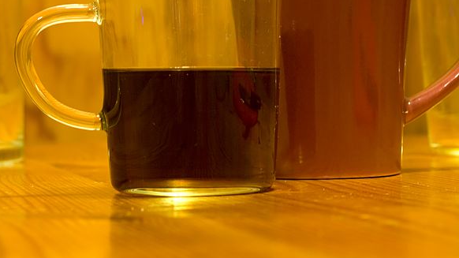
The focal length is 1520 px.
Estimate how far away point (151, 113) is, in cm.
58.8
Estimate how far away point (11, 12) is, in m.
0.78
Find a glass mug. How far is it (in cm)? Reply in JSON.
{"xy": [179, 58], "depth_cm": 58.4}
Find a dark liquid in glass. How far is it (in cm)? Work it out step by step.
Position in the image: (191, 129)
Edges: (106, 129), (274, 129)
Size in pixels = 274 − 106 = 168 px
Actual size ≈ 6.5 cm
Distance = focal length × actual size ÷ size in pixels = 1520 × 6.5 ÷ 168 = 58.8 cm
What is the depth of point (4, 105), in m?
0.77
